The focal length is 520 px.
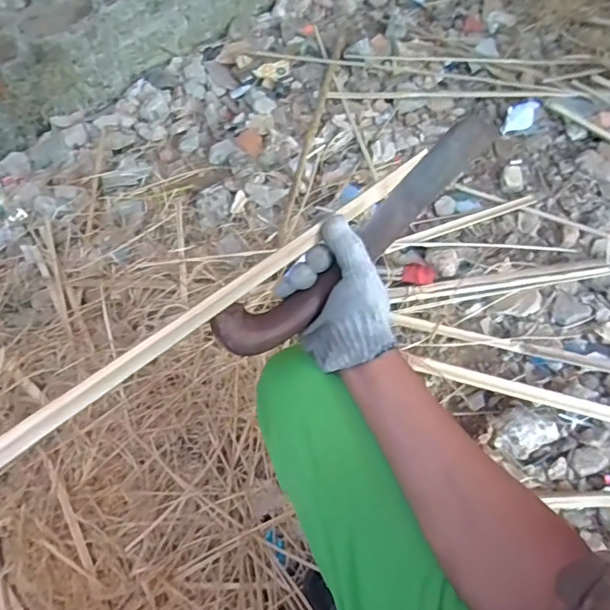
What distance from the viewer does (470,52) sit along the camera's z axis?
156.4cm

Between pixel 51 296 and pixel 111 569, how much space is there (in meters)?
0.57

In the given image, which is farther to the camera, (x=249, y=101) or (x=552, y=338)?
(x=249, y=101)

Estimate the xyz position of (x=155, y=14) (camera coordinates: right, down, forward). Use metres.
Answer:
(-0.452, -0.877, 1.539)

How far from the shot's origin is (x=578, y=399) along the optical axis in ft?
2.79

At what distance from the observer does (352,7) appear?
1.84 m

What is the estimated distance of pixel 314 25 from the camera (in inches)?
70.02

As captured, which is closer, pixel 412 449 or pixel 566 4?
pixel 412 449

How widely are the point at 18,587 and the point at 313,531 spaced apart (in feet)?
1.87

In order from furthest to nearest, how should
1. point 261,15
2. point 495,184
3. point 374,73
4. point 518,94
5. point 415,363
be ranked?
point 261,15 > point 374,73 > point 518,94 > point 495,184 > point 415,363

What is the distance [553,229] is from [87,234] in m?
1.05

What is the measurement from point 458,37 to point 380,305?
1555 mm

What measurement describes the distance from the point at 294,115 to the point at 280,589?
3.838ft

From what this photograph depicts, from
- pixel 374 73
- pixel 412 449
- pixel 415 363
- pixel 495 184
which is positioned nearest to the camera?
pixel 412 449

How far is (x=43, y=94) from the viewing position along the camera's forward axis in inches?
54.65

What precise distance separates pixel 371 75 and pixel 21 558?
145.0 cm

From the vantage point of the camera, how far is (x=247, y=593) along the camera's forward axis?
75.8cm

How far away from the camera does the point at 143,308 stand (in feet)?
3.50

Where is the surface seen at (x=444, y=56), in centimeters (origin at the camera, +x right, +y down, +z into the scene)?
(43.8, -78.2, 158.2)

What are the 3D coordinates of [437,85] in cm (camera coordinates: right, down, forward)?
(39.4, -65.0, 149.5)

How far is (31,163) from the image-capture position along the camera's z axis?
1.38 meters

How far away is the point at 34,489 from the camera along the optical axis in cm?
84.8

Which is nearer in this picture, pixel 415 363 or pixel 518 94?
pixel 415 363
